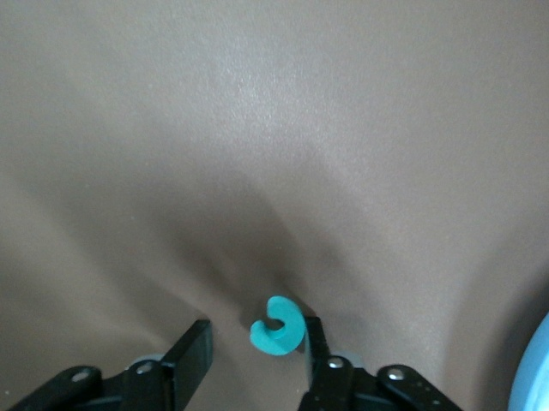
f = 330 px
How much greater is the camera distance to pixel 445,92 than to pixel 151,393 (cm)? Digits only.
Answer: 5.1
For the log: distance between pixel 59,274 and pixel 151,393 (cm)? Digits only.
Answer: 8.3
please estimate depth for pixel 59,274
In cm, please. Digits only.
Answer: 14.6
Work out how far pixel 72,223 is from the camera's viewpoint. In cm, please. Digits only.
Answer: 14.3
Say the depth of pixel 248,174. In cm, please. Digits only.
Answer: 14.4
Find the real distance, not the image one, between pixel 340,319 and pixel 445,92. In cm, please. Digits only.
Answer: 11.3
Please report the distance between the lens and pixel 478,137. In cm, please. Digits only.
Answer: 14.7
